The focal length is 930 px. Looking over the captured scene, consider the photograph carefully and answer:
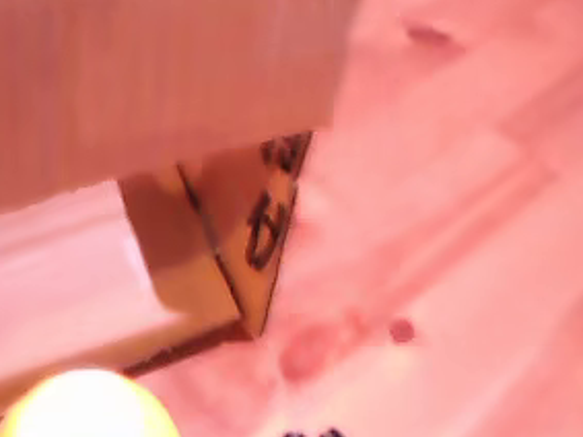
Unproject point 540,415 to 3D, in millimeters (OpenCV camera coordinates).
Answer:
(96, 76, 357)

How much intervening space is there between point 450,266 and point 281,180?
128 mm

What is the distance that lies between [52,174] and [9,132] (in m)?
0.02

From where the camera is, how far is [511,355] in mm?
377

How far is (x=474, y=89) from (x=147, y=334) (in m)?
0.26

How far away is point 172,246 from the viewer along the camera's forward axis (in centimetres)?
35.0

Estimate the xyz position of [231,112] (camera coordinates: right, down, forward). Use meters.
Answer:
(-0.017, -0.031, 0.269)

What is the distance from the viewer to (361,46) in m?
0.52

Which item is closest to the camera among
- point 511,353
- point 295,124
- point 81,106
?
point 81,106

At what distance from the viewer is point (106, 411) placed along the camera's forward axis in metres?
0.27

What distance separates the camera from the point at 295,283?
1.255ft

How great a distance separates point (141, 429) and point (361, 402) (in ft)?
0.34

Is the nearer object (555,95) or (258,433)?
(258,433)

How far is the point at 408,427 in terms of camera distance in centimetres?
34.1

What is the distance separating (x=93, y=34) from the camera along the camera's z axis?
0.22 meters

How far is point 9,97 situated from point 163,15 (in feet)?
0.14

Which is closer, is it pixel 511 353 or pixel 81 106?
pixel 81 106

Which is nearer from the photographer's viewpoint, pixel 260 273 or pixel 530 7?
pixel 260 273

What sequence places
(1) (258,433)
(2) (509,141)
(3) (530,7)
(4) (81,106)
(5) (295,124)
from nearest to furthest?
1. (4) (81,106)
2. (5) (295,124)
3. (1) (258,433)
4. (2) (509,141)
5. (3) (530,7)

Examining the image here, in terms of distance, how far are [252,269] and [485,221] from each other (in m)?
0.14

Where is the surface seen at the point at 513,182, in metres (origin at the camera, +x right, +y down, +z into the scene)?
(0.109, -0.018, 0.459)

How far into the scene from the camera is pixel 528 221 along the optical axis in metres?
0.44

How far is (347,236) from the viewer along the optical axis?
1.345 feet
